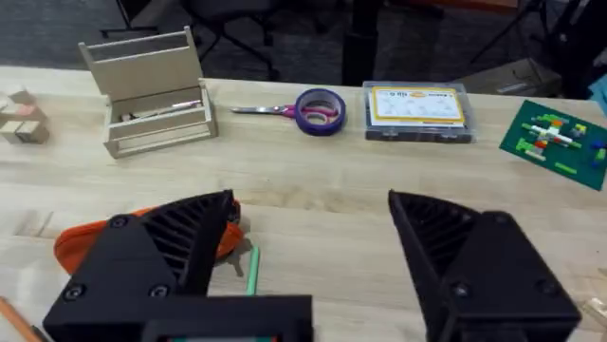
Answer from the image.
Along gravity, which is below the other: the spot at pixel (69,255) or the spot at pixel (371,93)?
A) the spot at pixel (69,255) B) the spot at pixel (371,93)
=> B
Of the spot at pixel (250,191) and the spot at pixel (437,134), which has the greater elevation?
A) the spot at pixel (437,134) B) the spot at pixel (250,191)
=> A
